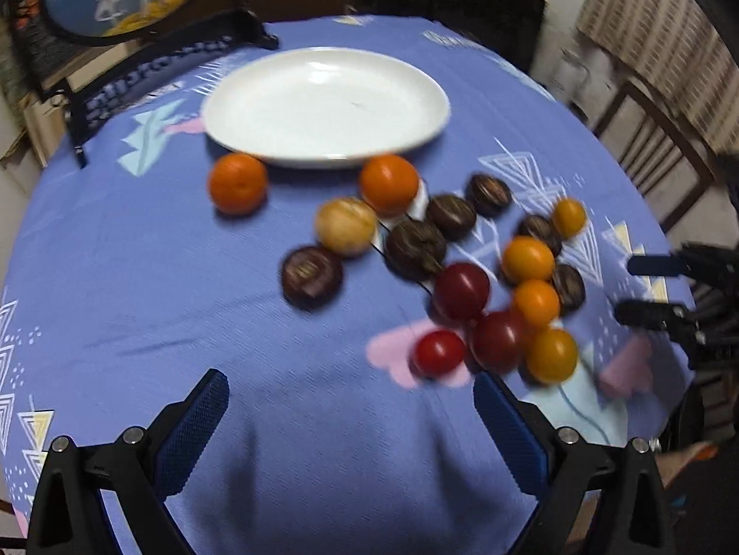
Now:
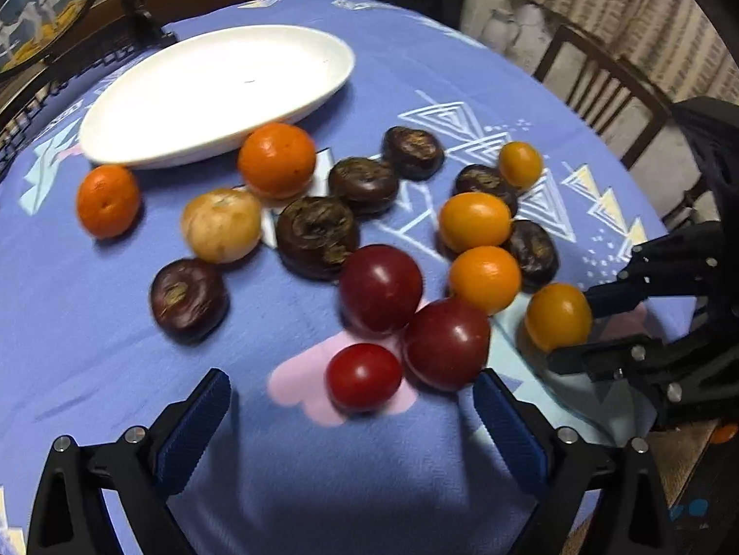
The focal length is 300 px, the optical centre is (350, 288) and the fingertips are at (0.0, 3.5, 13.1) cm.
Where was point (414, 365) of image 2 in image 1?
[476, 353]
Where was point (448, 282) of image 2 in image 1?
[505, 300]
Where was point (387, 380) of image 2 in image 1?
[458, 359]
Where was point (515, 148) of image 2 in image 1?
[567, 203]
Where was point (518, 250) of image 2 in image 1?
[556, 285]
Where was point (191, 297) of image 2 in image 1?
[318, 275]
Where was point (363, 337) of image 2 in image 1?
[444, 325]
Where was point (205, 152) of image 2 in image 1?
[328, 164]
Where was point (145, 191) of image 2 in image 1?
[269, 182]
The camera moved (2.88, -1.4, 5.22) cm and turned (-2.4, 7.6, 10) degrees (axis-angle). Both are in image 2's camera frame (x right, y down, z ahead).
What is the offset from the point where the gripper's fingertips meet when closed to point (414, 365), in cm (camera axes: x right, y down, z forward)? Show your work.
In image 1: (476, 353)
Lens distortion: small
Corrected for the turn = (476, 353) rotated by (2.4, -7.6, -10) degrees = (439, 319)
Disparity in y = 319 - 365 = -46 px
Pixels from centre = 319 - 288 = 31 px
Depth = (focal length * move down - pixels from centre * move ahead) / disparity = (300 * (-1.4) - 31 * 5.22) / (-46) = (-420 - 161.82) / (-46) = -581.82 / (-46) = 12.6 cm
Right of the camera ~ 2.8 cm
Down from the camera ~ 3.4 cm
Offset = (right, down, depth) - fingertips = (2.8, 3.4, 12.6) - (0.0, 3.5, 13.1) = (2.8, -0.1, -0.5) cm
Between the fingers? maybe
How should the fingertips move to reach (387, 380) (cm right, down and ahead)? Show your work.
In image 1: (458, 359)
Lens distortion: small
Corrected for the turn = (458, 359) rotated by (2.4, -7.6, -10) degrees = (423, 328)
Disparity in y = 328 - 380 = -52 px
Pixels from centre = 328 - 288 = 40 px
Depth = (focal length * move down - pixels from centre * move ahead) / disparity = (300 * (-1.4) - 40 * 5.22) / (-52) = (-420 - 208.8) / (-52) = -628.8 / (-52) = 12.1 cm
Right of the camera = (x - centre x) * depth / focal length = (387 - 350) * 12.1 / 300 = 1.5 cm
Down from the camera = (y - centre y) * depth / focal length = (380 - 288) * 12.1 / 300 = 3.7 cm
Offset = (right, down, depth) - fingertips = (1.5, 3.7, 12.1) - (0.0, 3.5, 13.1) = (1.5, 0.2, -1.0) cm
Between the fingers? yes
